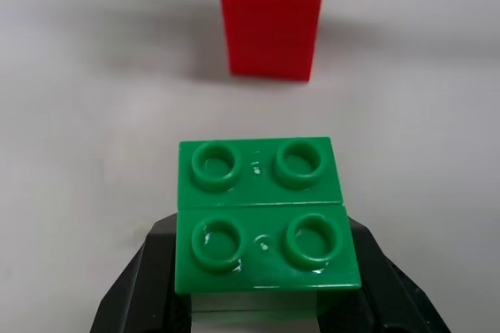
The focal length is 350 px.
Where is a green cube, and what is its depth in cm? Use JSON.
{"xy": [265, 250], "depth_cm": 6.7}
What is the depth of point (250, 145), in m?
0.079
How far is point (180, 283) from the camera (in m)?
0.066
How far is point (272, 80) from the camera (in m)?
0.126
